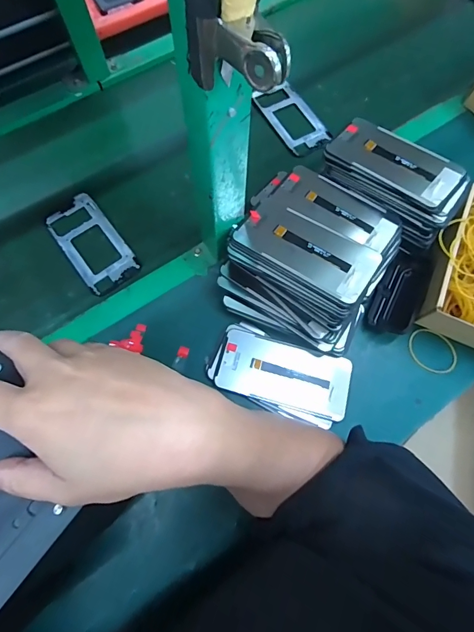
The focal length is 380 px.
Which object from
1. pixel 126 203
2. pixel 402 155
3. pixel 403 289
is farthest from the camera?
pixel 126 203

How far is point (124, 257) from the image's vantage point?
53.0 cm

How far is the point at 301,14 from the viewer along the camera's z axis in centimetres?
69.0

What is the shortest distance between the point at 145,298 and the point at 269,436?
0.294 metres

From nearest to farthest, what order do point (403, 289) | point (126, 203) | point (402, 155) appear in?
point (402, 155) → point (403, 289) → point (126, 203)

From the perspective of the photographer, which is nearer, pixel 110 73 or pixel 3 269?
pixel 3 269

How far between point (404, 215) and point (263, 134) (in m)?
0.275

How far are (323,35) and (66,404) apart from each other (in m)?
0.792

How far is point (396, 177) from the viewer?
17.67 inches

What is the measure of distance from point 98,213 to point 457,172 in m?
0.481

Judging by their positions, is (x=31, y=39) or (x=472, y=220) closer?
(x=472, y=220)

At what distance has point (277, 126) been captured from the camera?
601 mm

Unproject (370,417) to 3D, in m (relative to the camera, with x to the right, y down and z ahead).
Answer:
(0.155, 0.115, 0.466)

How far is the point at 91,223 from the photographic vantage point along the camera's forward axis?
1.781 feet

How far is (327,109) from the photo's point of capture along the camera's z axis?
606 mm

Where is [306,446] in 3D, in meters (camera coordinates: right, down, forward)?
(0.054, 0.100, 0.315)

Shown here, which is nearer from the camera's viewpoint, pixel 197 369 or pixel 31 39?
pixel 197 369

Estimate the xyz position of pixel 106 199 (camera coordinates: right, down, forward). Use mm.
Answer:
(-200, -179, 560)

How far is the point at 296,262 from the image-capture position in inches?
16.60

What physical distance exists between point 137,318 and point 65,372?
0.934 ft

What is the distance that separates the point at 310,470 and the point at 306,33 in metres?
0.753

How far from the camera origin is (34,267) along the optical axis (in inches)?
20.43

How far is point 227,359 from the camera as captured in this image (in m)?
0.476
